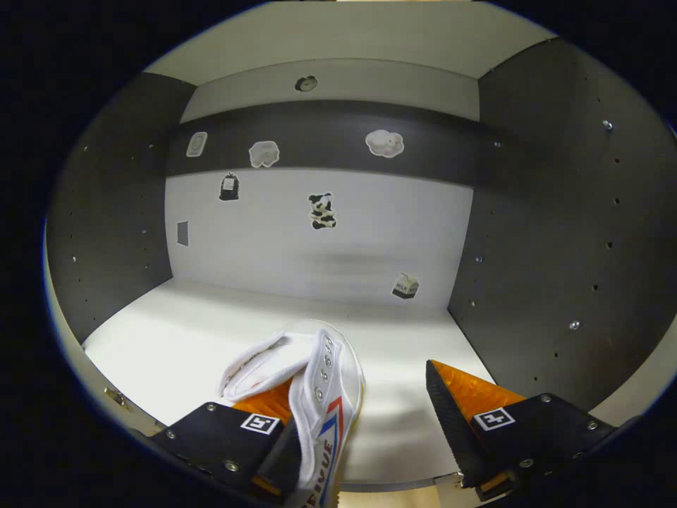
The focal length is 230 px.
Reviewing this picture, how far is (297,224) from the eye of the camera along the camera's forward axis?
0.297 m

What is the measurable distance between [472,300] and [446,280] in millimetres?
67

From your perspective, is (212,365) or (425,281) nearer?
(212,365)

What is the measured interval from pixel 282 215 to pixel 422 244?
0.637 feet

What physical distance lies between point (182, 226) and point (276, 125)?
238 millimetres

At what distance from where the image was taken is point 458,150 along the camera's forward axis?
9.50 inches

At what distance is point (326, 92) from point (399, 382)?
1.331ft

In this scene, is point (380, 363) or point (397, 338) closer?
point (380, 363)

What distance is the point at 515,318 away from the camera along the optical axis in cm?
14.6

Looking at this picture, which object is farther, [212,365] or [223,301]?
[223,301]

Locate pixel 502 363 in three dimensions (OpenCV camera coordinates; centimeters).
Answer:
(15.1, 12.0, 14.7)

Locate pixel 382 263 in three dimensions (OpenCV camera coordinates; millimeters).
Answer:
(60, 15, 303)

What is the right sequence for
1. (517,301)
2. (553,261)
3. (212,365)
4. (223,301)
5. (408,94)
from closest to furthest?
(553,261)
(517,301)
(212,365)
(408,94)
(223,301)

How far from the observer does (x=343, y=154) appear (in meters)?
0.262

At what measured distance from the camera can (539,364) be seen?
0.098 meters

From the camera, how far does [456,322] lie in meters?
0.270

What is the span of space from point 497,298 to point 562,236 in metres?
0.110

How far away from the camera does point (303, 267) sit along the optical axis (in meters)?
0.316

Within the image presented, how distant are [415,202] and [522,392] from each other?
274mm

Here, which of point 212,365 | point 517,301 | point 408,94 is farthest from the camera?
point 408,94

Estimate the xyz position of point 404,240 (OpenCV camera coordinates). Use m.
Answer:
(0.087, -0.021, 0.289)

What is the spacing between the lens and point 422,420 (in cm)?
12.9

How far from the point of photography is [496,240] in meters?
0.197
